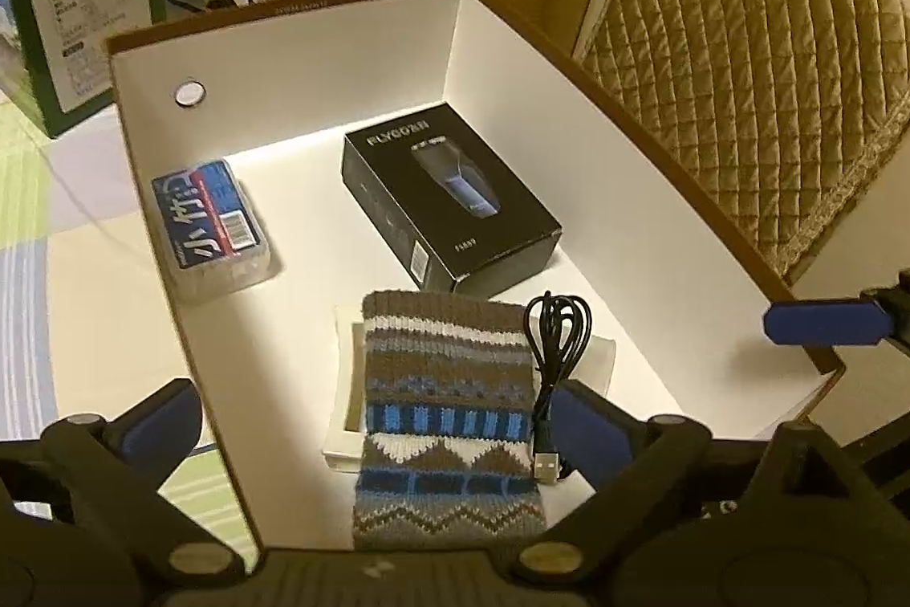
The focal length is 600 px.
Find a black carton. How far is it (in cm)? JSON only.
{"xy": [450, 206], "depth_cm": 34.3}
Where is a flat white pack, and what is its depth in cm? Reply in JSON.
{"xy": [599, 355], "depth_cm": 31.0}
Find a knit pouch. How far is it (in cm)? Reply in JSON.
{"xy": [446, 415], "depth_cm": 25.6}
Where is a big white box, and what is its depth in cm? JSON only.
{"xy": [498, 54], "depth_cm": 38.7}
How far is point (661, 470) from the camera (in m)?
0.08
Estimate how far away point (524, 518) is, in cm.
25.2
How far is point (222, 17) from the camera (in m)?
0.33
